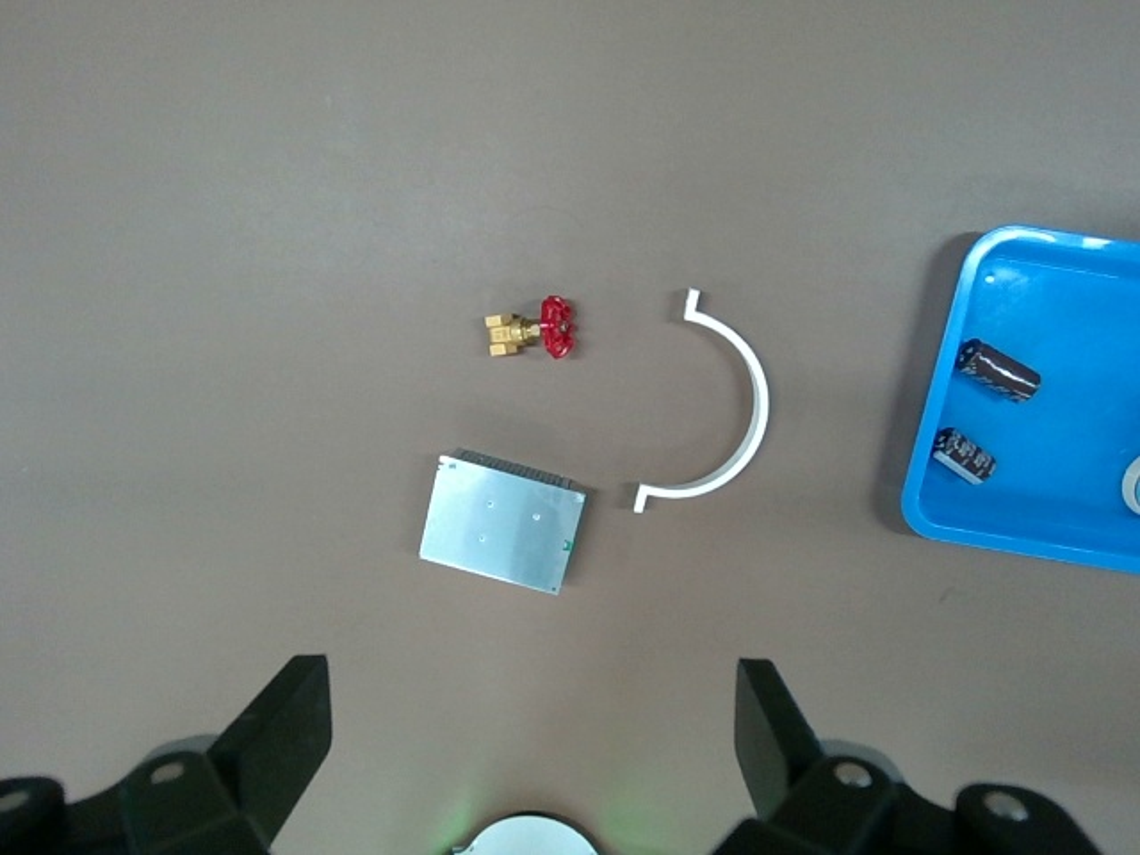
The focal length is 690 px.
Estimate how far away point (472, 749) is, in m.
0.69
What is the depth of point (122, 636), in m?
0.69
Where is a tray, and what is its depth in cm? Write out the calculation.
Location: (1051, 298)
Edge pixels: (1018, 553), (1066, 234)
Span in the image = sqrt((1066 - 1018)^2 + (553 - 234)^2) = 323 px
Physical span ≈ 26.4 cm
Depth = focal length * physical span / span in the image = 690 * 26.4 / 323 = 56.4 cm
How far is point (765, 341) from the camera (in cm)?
59.4
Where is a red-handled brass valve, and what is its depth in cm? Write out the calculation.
Location: (508, 330)
Edge pixels: (488, 335), (573, 325)
Span in the image = sqrt((573 - 488)^2 + (335 - 325)^2) = 86 px
Physical span ≈ 7.3 cm
Depth = focal length * physical span / span in the image = 690 * 7.3 / 86 = 58.6 cm
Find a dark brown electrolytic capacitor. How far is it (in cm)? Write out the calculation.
Location: (1016, 382)
Edge pixels: (961, 350), (1034, 391)
Span in the image = sqrt((1034 - 961)^2 + (391 - 350)^2) = 84 px
Physical span ≈ 6.5 cm
Depth = focal length * physical span / span in the image = 690 * 6.5 / 84 = 53.4 cm
